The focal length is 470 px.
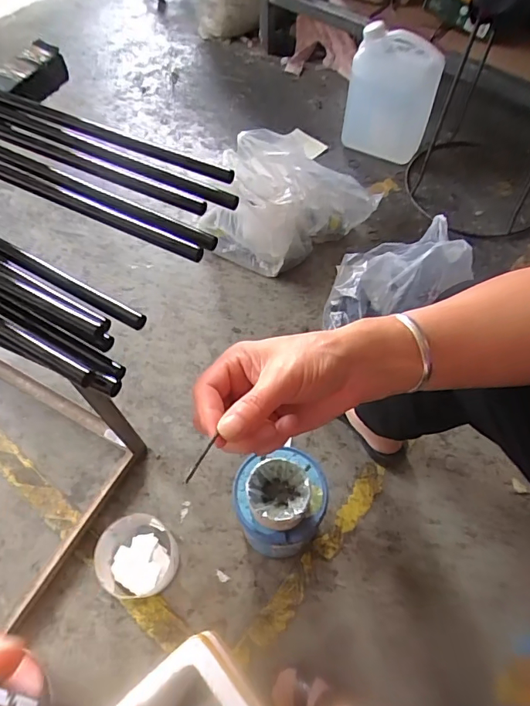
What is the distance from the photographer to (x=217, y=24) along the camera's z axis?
1460 millimetres

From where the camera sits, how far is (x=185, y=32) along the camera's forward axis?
1489mm

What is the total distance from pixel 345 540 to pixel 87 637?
0.42 meters

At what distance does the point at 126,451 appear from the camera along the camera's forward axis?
818 mm

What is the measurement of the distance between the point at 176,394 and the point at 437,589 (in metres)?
0.54

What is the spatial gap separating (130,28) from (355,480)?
1.51 metres

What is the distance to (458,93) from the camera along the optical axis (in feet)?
3.74

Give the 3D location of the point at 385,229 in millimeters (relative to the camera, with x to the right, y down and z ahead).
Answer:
(286, -293, 1111)

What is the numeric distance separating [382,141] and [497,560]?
0.96 m

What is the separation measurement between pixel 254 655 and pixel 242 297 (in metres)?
0.63

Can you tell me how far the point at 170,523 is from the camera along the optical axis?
0.77m

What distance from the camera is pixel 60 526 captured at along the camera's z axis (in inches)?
30.50

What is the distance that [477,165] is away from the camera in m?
1.24

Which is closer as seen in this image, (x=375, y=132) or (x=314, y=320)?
(x=314, y=320)

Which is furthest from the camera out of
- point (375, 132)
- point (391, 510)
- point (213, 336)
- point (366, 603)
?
point (375, 132)

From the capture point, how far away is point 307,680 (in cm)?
62.4

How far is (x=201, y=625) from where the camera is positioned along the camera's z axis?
69.5 cm

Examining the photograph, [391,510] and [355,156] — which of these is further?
[355,156]

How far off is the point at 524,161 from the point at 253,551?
3.877 feet

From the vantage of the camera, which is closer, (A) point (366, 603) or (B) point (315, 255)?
(A) point (366, 603)

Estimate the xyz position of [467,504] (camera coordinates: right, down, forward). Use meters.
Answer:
(0.337, 0.252, 0.784)

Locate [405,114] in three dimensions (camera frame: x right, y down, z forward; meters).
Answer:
(0.337, -0.572, 1.128)

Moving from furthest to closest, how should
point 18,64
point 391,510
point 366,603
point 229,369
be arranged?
1. point 391,510
2. point 366,603
3. point 18,64
4. point 229,369
